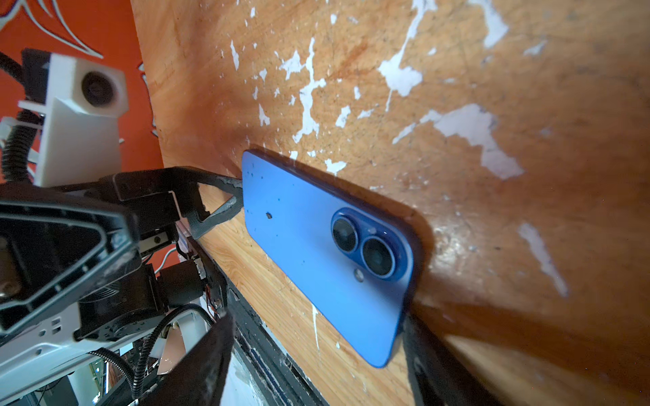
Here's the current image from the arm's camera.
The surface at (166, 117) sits 41.4 cm from the camera.
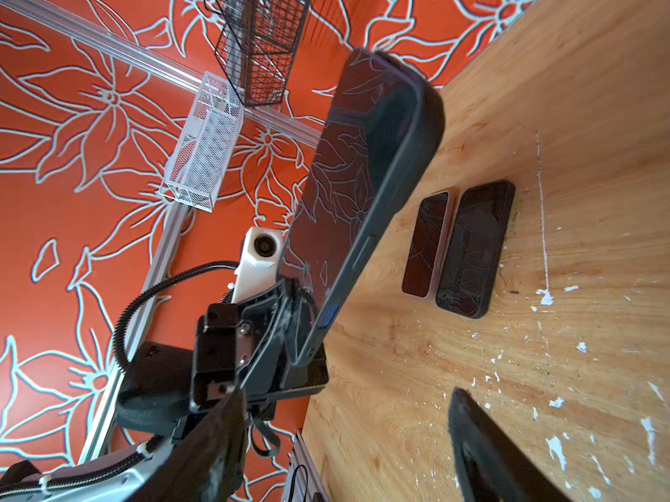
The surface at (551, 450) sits 20.8 cm from the camera.
